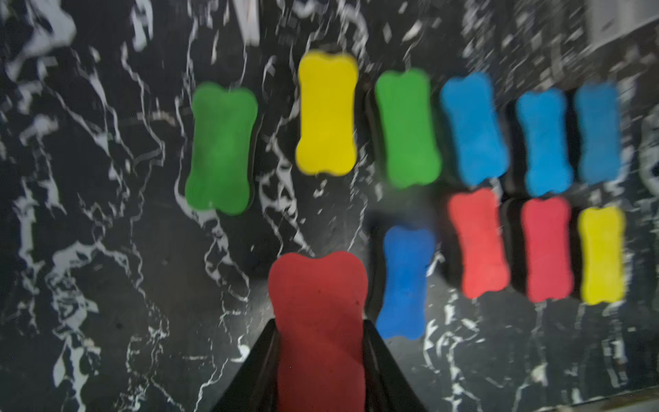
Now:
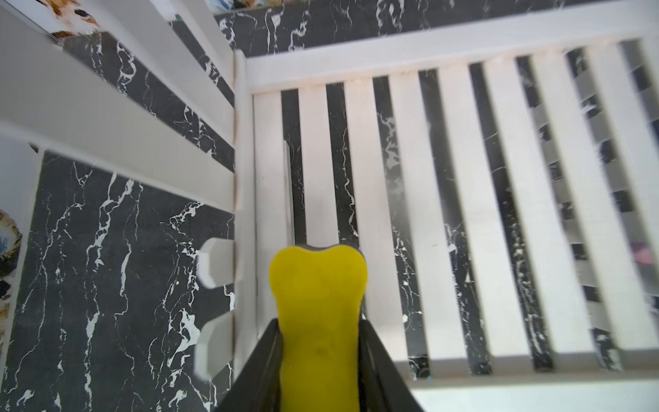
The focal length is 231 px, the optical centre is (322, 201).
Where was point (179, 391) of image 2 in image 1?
[42, 118]
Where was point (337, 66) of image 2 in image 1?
out of view
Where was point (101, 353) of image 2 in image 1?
out of view
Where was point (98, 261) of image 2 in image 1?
out of view
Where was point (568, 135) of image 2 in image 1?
out of view
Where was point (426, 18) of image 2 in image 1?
out of view
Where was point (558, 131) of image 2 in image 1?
out of view
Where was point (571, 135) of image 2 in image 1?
out of view
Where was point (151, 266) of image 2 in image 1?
out of view
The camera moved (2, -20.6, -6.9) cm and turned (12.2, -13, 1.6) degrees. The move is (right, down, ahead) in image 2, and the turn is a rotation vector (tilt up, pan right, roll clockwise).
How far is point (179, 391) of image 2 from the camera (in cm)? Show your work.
Match in image 1: (42, 118)
Lens distortion: small, but non-square pixels can throw off triangulation
Depth by eye ≈ 25.4 cm
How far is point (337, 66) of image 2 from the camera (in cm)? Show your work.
Match in image 1: out of view, so can't triangulate
Depth by eye ≈ 15.0 cm
